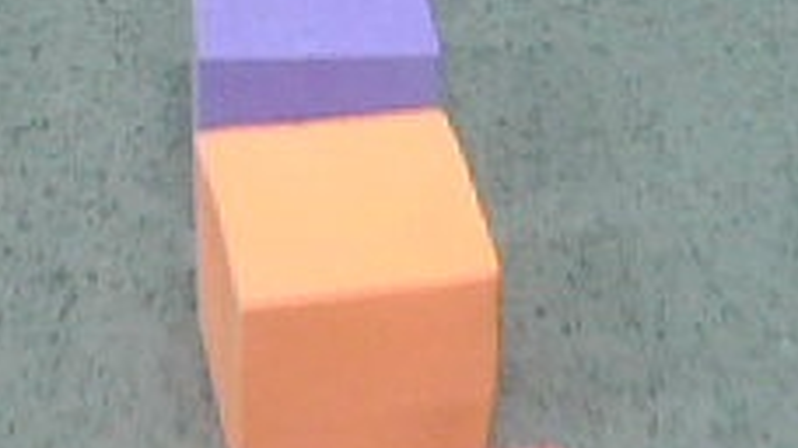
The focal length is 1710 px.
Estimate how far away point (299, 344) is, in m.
0.36
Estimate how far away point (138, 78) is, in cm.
50.7
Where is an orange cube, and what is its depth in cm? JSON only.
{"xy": [351, 274], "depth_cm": 36.0}
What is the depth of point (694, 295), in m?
0.45
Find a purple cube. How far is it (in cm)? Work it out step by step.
Location: (313, 19)
Opposite edges: (198, 28), (432, 21)
Apparent span = √((432 − 198)² + (28 − 21)²) = 234 px
True span ≈ 5.9 cm
Depth = focal length × true span / apparent span = 1710 × 5.9 / 234 = 43.1 cm
